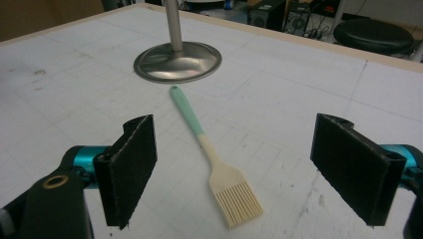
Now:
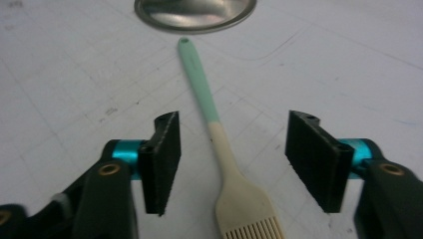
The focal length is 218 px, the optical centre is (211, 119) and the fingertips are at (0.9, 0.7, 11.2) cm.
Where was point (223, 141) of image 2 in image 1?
[208, 145]
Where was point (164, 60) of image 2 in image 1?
[161, 101]
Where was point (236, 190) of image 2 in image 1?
[221, 171]
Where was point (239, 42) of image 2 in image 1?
[213, 85]
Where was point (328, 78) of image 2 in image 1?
[274, 103]
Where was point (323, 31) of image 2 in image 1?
[268, 75]
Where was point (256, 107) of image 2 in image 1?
[228, 124]
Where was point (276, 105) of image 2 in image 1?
[242, 122]
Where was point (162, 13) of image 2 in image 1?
[155, 71]
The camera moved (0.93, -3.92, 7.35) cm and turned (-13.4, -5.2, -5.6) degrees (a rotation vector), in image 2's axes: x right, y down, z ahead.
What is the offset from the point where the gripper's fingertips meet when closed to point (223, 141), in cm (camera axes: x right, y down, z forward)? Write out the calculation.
Match in image 1: (208, 145)
Lens distortion: small
With the camera's turn undone = (208, 145) rotated by (13.4, 5.2, 5.6) degrees = (228, 94)
Disparity in y = 94 - 141 = -47 px
Pixels from centre = 94 - 119 = -25 px
Depth = (focal length * move down - pixels from centre * move ahead) / disparity = (218 * (-3.92) - (-25) * 7.35) / (-47) = (-854.56 - (-183.75)) / (-47) = -670.81 / (-47) = 14.3 cm
Right of the camera = (x - centre x) * depth / focal length = (223 - 211) * 14.3 / 218 = 0.8 cm
Down from the camera = (y - centre y) * depth / focal length = (141 - 119) * 14.3 / 218 = 1.4 cm
Offset = (right, down, depth) - fingertips = (0.8, 1.4, 14.3) - (0.9, 0.7, 11.2) = (-0.1, 0.7, 3.1) cm
Between the fingers? no
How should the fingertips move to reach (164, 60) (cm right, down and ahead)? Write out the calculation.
Match in image 1: (161, 101)
Lens distortion: small
With the camera's turn undone = (161, 101) rotated by (13.4, 5.2, 5.6) degrees = (184, 44)
Disparity in x = 184 - 164 = 20 px
Pixels from centre = 184 - 211 = -27 px
Depth = (focal length * move right - pixels from centre * move ahead) / disparity = (218 * 0.93 - (-27) * 7.35) / 20 = (202.74 - (-198.45)) / 20 = 401.19 / 20 = 20.1 cm
Right of the camera = (x - centre x) * depth / focal length = (164 - 211) * 20.1 / 218 = -4.3 cm
Down from the camera = (y - centre y) * depth / focal length = (60 - 119) * 20.1 / 218 = -5.4 cm
Offset = (right, down, depth) - fingertips = (-4.3, -5.4, 20.1) - (0.9, 0.7, 11.2) = (-5.2, -6.1, 8.9) cm
Between the fingers? no
